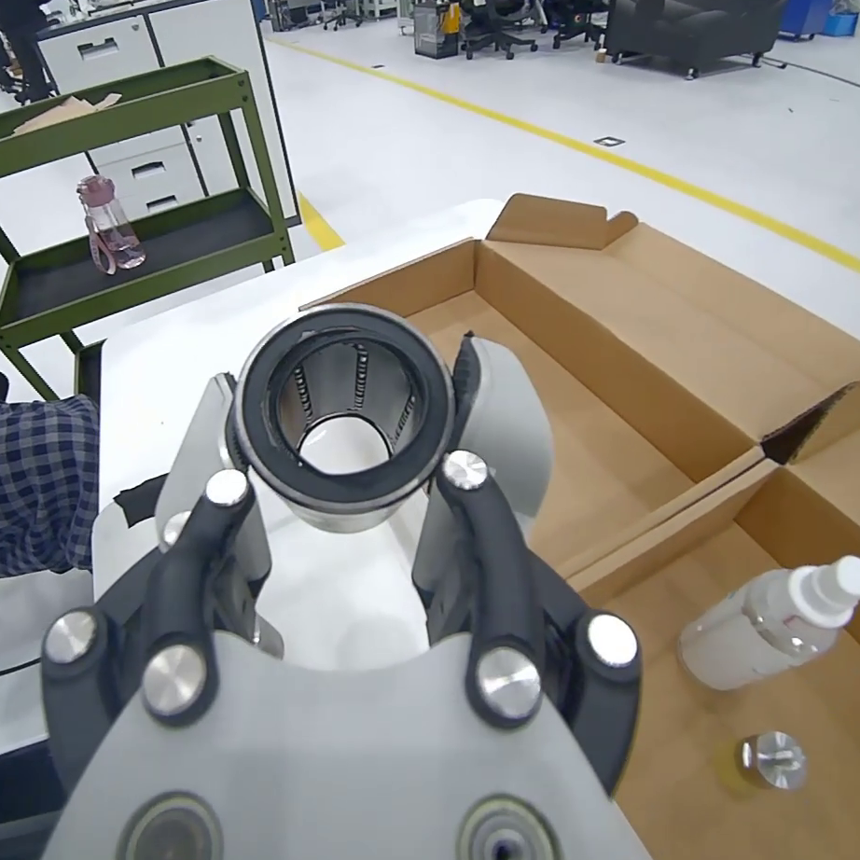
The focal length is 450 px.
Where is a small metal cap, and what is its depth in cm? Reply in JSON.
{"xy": [774, 757], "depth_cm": 18.0}
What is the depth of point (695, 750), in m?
0.221
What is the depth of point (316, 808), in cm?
4.6
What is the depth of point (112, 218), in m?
1.027
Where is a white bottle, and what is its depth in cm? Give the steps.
Location: (767, 629)
Opposite edges: (761, 575), (800, 665)
Size in the image = √((800 - 761)² + (665 - 575)²) = 98 px
Actual size ≈ 4.2 cm
Distance = focal length · actual size / size in the image = 450 · 4.2 / 98 = 19.3 cm
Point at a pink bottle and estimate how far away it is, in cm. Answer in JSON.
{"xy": [111, 227], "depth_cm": 103.4}
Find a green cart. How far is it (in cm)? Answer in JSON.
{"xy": [58, 272], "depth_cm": 110.8}
